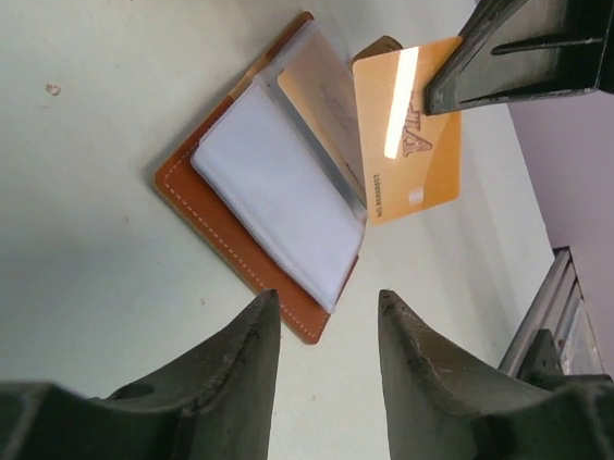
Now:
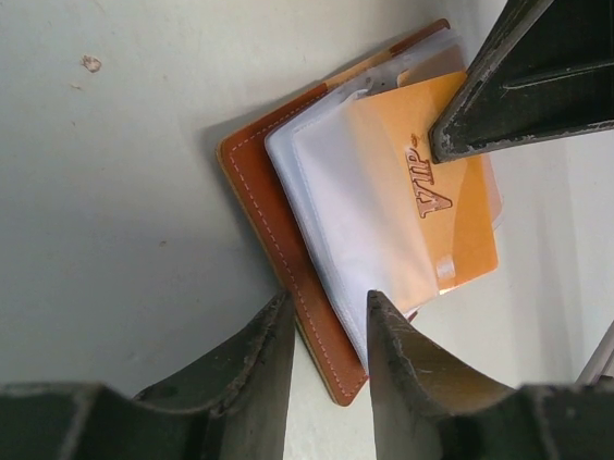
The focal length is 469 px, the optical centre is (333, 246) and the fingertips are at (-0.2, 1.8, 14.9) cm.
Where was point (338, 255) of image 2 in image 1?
[273, 223]
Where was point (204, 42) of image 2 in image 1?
[136, 71]
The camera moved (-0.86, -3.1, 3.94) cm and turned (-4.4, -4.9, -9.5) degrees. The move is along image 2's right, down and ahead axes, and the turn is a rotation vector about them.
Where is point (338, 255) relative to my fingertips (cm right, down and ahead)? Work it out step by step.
Match in image 1: (273, 223)
Lens distortion: small
Without the rotation = (273, 223) rotated by (4.4, 4.9, 9.5) degrees = (321, 181)
Shift in y = 181 - 255 = -74 px
Pixels from centre = 181 - 246 = -65 px
Depth = (focal length * move down - pixels from centre * move ahead) / shift = (469 * (-3.1) - (-65) * 3.94) / (-74) = (-1453.9 - (-256.1)) / (-74) = -1197.8 / (-74) = 16.2 cm
Right of the camera = (x - centre x) * depth / focal length = (338 - 333) * 16.2 / 469 = 0.2 cm
Down from the camera = (y - centre y) * depth / focal length = (255 - 246) * 16.2 / 469 = 0.3 cm
Offset = (right, down, depth) - fingertips = (0.2, 0.3, 16.2) - (-0.2, 1.8, 14.9) = (0.4, -1.5, 1.3) cm
Is that point where the fingertips would close? no
